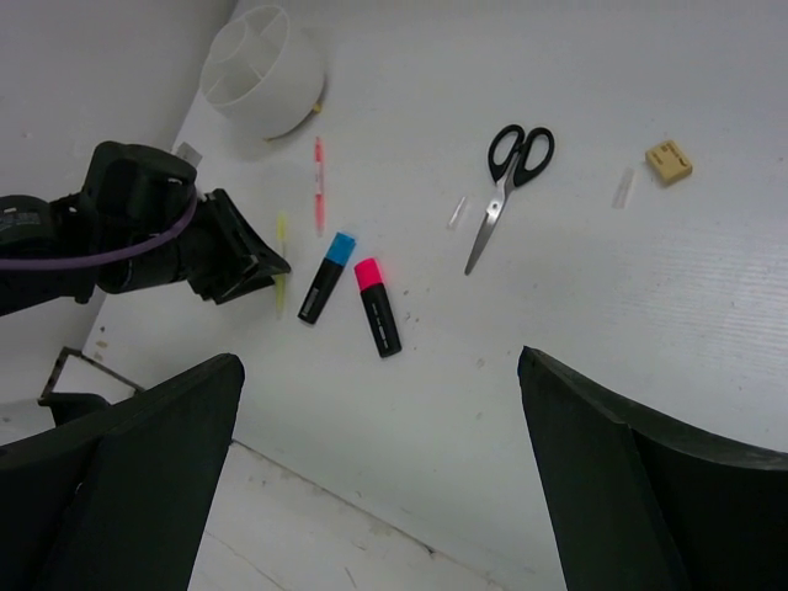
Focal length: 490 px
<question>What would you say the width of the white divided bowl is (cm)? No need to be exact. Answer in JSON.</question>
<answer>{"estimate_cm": 14}</answer>
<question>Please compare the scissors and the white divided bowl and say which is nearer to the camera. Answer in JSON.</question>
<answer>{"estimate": "scissors"}</answer>
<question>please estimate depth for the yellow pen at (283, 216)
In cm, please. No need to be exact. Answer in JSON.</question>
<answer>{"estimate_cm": 61}</answer>
